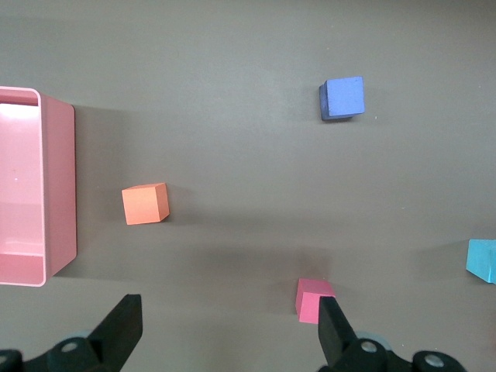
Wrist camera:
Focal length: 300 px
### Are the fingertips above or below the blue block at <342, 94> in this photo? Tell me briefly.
The fingertips appear below the blue block at <342, 94> in the photo.

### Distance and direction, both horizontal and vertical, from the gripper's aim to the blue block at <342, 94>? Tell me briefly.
Approximately 159 mm right and 187 mm up.

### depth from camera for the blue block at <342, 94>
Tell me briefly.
It's 488 mm away.

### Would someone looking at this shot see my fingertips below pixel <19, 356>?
No.

